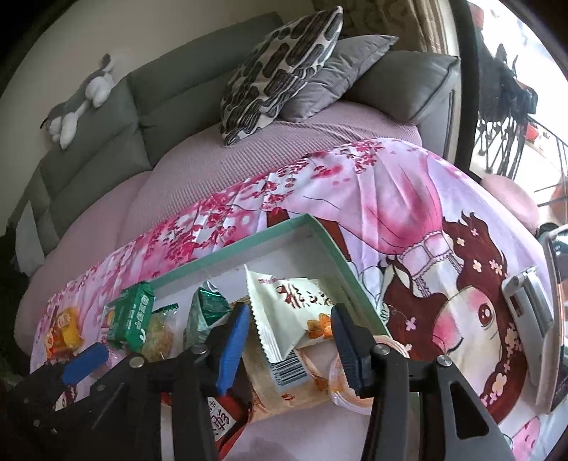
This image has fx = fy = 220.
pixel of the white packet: column 287, row 312
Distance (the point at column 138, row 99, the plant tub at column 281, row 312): plant tub not found
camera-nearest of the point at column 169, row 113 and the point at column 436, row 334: the point at column 436, row 334
